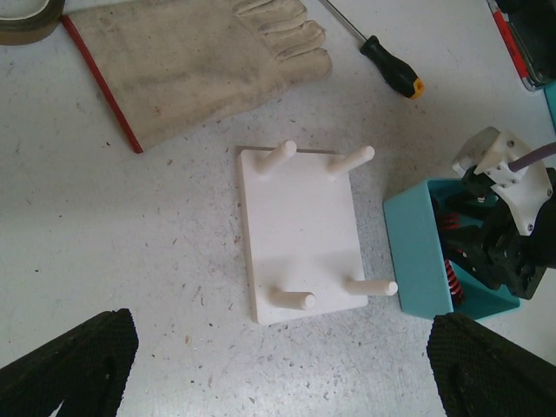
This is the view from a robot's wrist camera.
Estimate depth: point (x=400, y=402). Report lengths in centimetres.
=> 35.1 centimetres.
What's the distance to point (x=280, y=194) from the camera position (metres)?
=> 0.323 metres.
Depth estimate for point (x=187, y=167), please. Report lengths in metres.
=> 0.305 metres.
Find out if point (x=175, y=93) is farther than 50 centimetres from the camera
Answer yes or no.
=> No.
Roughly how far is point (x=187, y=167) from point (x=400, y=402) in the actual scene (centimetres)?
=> 32.1 centimetres.
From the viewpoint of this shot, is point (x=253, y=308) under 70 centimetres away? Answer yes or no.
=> Yes.
